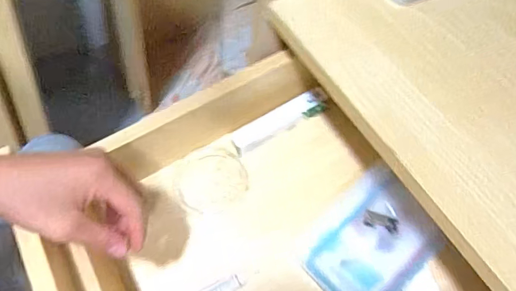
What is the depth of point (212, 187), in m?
0.473
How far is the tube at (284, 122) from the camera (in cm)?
49.7
